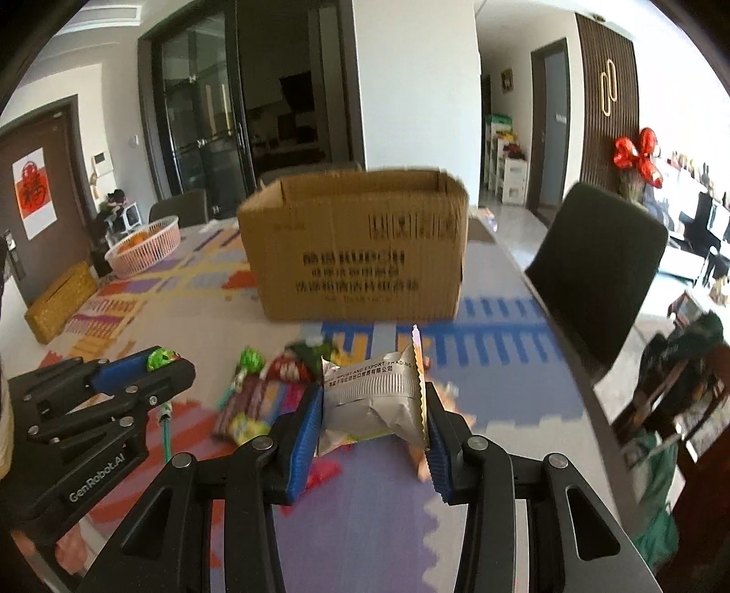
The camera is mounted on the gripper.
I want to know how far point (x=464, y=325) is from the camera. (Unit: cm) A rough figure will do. 31 cm
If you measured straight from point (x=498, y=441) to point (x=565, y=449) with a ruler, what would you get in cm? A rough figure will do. 7 cm
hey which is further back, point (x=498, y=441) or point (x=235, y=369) point (x=235, y=369)
